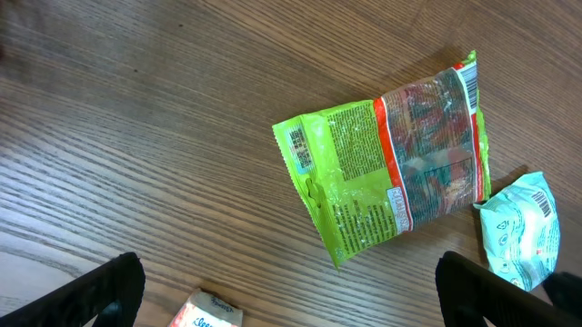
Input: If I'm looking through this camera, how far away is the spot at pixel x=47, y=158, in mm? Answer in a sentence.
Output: The camera sees the spot at pixel x=47, y=158 at a depth of 218mm.
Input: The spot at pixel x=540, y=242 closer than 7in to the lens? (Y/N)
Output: N
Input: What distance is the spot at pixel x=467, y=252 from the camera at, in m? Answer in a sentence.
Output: The distance from the camera to the spot at pixel x=467, y=252 is 0.313m.
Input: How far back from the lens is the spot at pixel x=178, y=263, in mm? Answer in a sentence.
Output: From the lens, the spot at pixel x=178, y=263 is about 259mm away.
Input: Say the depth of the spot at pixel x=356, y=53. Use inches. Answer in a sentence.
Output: From the viewpoint of this photo, the spot at pixel x=356, y=53 is 9.3in away.
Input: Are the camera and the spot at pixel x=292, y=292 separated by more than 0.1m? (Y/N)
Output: Y
